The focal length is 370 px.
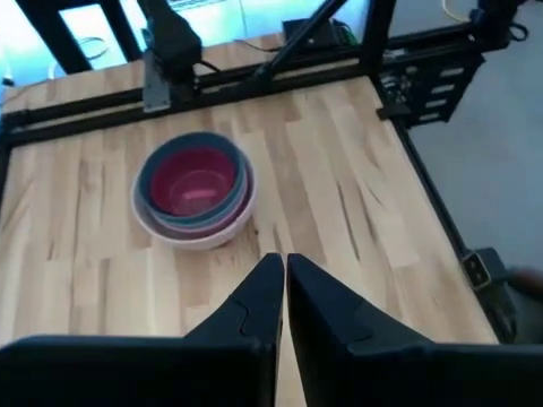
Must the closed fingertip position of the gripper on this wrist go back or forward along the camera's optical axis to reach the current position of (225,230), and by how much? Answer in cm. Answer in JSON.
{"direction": "forward", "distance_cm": 38.0}

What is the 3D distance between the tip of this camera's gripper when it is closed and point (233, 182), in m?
0.410

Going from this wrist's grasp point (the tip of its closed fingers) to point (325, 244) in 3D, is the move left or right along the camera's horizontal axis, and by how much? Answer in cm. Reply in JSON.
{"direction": "right", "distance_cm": 7.8}

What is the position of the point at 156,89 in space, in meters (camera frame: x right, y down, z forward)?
(-0.232, -0.229, 0.726)

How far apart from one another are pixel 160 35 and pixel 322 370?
2.094 ft

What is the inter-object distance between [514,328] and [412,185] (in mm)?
245

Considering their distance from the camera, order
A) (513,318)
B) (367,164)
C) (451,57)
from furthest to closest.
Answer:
1. (451,57)
2. (367,164)
3. (513,318)

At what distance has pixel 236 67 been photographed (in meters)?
0.763

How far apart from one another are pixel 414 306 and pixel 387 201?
0.567 ft

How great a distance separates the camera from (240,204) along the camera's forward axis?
1.648 ft

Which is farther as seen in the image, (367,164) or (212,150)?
(367,164)

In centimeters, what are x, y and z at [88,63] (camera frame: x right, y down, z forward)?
(-48.9, -37.4, 94.7)

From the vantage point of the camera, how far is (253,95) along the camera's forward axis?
0.737 meters

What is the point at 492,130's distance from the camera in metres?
1.812

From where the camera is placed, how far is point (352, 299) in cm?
7.5

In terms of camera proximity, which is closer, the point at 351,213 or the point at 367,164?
the point at 351,213

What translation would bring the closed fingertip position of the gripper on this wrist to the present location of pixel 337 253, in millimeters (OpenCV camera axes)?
(95, 55, 446)

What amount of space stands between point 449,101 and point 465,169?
991 mm

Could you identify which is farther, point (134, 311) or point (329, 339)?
point (134, 311)

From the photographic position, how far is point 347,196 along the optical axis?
61.3 centimetres

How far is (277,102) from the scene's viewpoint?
0.729 meters

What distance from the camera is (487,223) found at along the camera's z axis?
5.167 ft

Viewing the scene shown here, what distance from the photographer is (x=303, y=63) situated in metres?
0.756

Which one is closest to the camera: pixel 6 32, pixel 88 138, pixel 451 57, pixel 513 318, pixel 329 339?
pixel 329 339

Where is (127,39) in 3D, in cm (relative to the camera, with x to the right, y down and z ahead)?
(-35.6, -40.6, 88.1)

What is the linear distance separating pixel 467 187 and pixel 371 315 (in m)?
1.810

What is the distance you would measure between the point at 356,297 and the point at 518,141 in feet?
6.781
